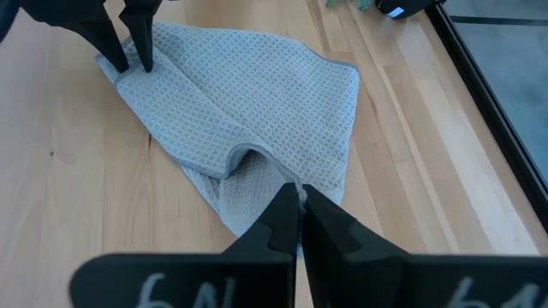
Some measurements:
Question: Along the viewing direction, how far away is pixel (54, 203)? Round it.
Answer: The camera is 10 inches from pixel (54, 203).

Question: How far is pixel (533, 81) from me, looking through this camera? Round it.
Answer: Its depth is about 78 inches.

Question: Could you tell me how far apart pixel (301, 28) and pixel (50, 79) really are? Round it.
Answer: About 13 inches, straight-line.

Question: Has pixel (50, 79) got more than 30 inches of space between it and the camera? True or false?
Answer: false

